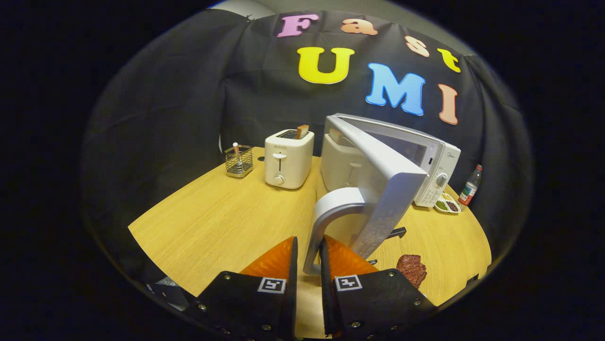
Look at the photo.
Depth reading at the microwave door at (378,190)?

Around 9.7 centimeters.

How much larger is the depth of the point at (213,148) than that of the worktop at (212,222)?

Around 53.0 centimeters.

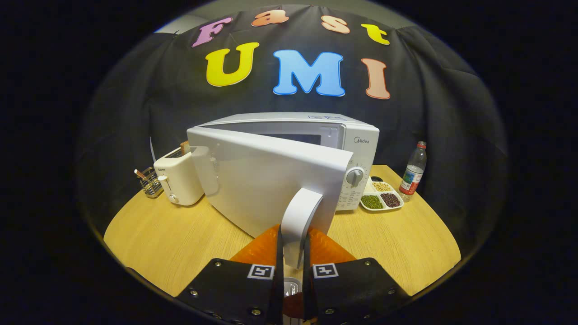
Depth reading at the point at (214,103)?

Around 62.0 centimeters.

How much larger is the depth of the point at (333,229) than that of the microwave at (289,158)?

Around 19.3 centimeters.

